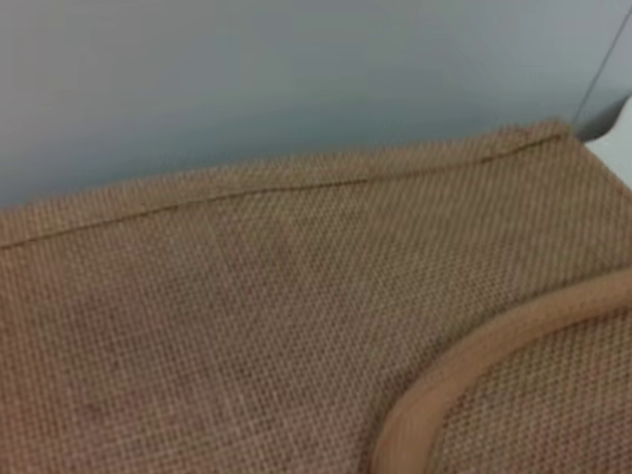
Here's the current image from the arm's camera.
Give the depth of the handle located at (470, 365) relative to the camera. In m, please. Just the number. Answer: 0.222
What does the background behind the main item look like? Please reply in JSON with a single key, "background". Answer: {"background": "plain, smooth, pale bluish-grey surface"}
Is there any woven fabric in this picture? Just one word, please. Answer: Yes
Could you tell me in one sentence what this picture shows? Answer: It's a blurry close-up of coarse brown woven fabric, like burlap, with a folded, stitched edge along the top and a curved tan strap or handle at the lower right, against a pale grey background.
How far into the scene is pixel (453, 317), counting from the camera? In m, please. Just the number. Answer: 0.237
